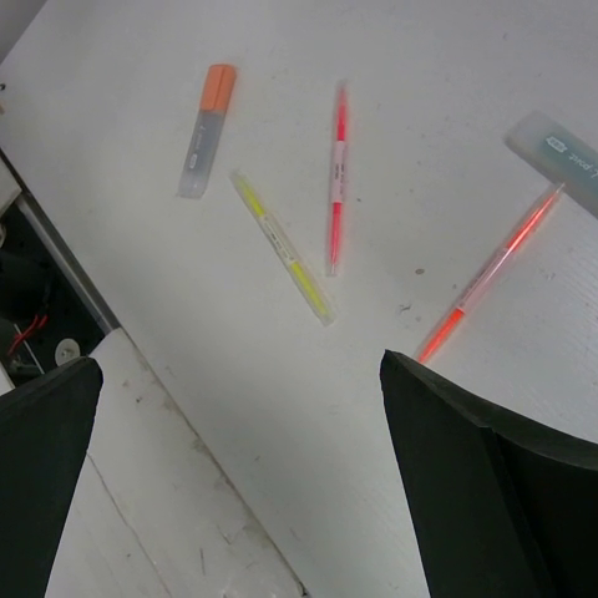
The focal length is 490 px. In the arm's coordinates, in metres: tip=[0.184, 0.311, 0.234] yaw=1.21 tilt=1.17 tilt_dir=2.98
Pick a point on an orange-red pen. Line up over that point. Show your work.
Orange-red pen: pixel (444, 332)
Going straight down, the gripper lands at: (380, 398)
Gap right in the image ≈ 0.045 m
Gap up in the image ≈ 0.040 m
Image right, in the arm's axes = (cos(yaw), sin(yaw)) = (cos(1.21), sin(1.21)) = (0.353, 0.936)
Image up, in the arm's axes = (-sin(yaw), cos(yaw)) = (-0.936, 0.353)
Move = gap right × image right + gap up × image up = 0.045 × (0.353, 0.936) + 0.040 × (-0.936, 0.353) = (-0.022, 0.056) m
Target = tip + move = (0.184, 0.311) + (-0.022, 0.056) = (0.162, 0.367) m
Distance to move = √((-0.022)² + 0.056²) = 0.060 m
Already lined up (within 0.02 m)? 0.060 ≥ 0.02, so no
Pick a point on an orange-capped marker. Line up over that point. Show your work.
Orange-capped marker: pixel (206, 131)
Going straight down, the gripper lands at: (380, 398)
Gap right in the image ≈ -0.127 m
Gap up in the image ≈ 0.228 m
Image right, in the arm's axes = (cos(yaw), sin(yaw)) = (cos(1.21), sin(1.21)) = (0.353, 0.936)
Image up, in the arm's axes = (-sin(yaw), cos(yaw)) = (-0.936, 0.353)
Move = gap right × image right + gap up × image up = -0.127 × (0.353, 0.936) + 0.228 × (-0.936, 0.353) = (-0.258, -0.038) m
Target = tip + move = (0.184, 0.311) + (-0.258, -0.038) = (-0.074, 0.273) m
Distance to move = √((-0.258)² + (-0.038)²) = 0.261 m
Already lined up (within 0.02 m)? 0.261 ≥ 0.02, so no
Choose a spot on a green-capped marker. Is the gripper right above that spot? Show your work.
Green-capped marker: pixel (591, 181)
Going straight down, the gripper lands at: (380, 398)
Gap right in the image ≈ 0.139 m
Gap up in the image ≈ 0.123 m
Image right, in the arm's axes = (cos(yaw), sin(yaw)) = (cos(1.21), sin(1.21)) = (0.353, 0.936)
Image up, in the arm's axes = (-sin(yaw), cos(yaw)) = (-0.936, 0.353)
Move = gap right × image right + gap up × image up = 0.139 × (0.353, 0.936) + 0.123 × (-0.936, 0.353) = (-0.066, 0.174) m
Target = tip + move = (0.184, 0.311) + (-0.066, 0.174) = (0.118, 0.485) m
Distance to move = √((-0.066)² + 0.174²) = 0.186 m
Lined up (within 0.02 m)? 0.186 ≥ 0.02, so no
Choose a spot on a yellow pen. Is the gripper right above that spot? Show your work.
Yellow pen: pixel (282, 247)
Going straight down, the gripper lands at: (380, 398)
Gap right in the image ≈ -0.065 m
Gap up in the image ≈ 0.116 m
Image right, in the arm's axes = (cos(yaw), sin(yaw)) = (cos(1.21), sin(1.21)) = (0.353, 0.936)
Image up, in the arm's axes = (-sin(yaw), cos(yaw)) = (-0.936, 0.353)
Move = gap right × image right + gap up × image up = -0.065 × (0.353, 0.936) + 0.116 × (-0.936, 0.353) = (-0.132, -0.020) m
Target = tip + move = (0.184, 0.311) + (-0.132, -0.020) = (0.052, 0.291) m
Distance to move = √((-0.132)² + (-0.020)²) = 0.134 m
Lined up (within 0.02 m)? 0.134 ≥ 0.02, so no
